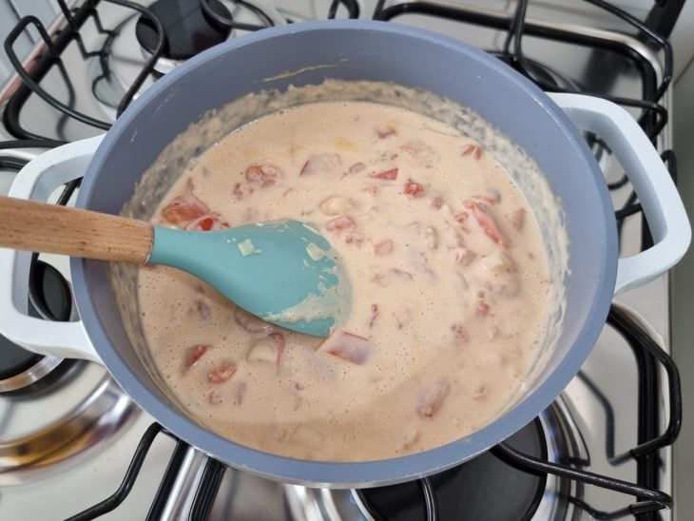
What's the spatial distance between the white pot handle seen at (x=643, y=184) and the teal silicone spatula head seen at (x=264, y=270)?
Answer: 17.6cm or so.
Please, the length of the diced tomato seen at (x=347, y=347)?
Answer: Around 2.3cm, longest side.
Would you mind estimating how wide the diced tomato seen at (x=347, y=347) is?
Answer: Looks like 1.3cm.
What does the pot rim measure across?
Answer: About 20.5cm, judging by the image.
